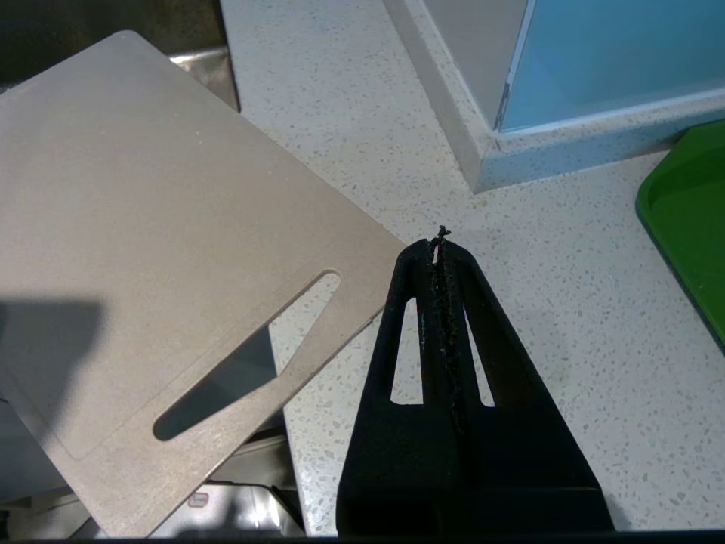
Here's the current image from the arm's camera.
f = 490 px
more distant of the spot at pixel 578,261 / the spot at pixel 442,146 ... The spot at pixel 442,146
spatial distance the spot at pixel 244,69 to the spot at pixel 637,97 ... 0.317 metres
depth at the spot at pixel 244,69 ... 0.431 metres
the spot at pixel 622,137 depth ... 0.348 metres
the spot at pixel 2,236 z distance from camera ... 0.352 metres
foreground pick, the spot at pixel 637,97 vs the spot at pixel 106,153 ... The spot at pixel 637,97
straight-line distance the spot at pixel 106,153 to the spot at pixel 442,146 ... 0.260 metres
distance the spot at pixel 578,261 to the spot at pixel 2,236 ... 0.402 metres
